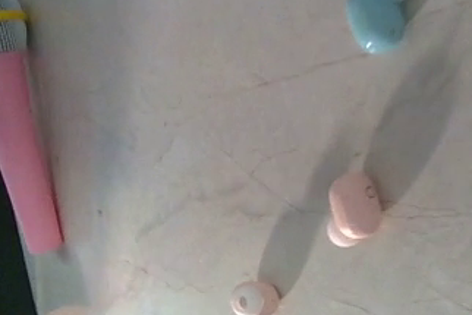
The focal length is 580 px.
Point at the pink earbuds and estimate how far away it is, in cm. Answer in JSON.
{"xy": [352, 210], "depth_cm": 18.4}
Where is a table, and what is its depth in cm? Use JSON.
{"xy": [276, 9], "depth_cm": 21.2}
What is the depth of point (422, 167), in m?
0.177
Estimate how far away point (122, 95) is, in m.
0.303
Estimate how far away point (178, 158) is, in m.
0.274
